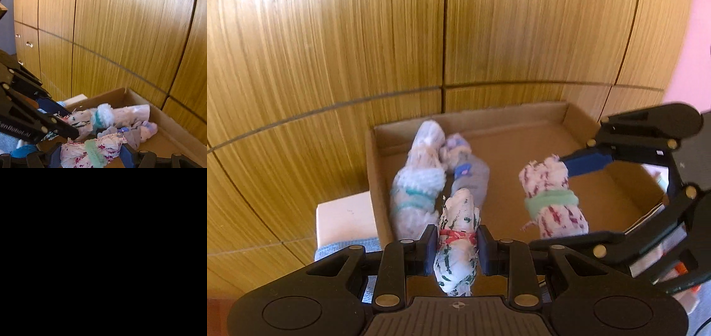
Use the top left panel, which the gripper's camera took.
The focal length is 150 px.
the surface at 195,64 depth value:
0.20 metres
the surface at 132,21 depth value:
0.27 metres
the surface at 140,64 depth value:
0.28 metres
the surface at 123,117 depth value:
0.23 metres
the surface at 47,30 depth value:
0.55 metres
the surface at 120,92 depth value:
0.31 metres
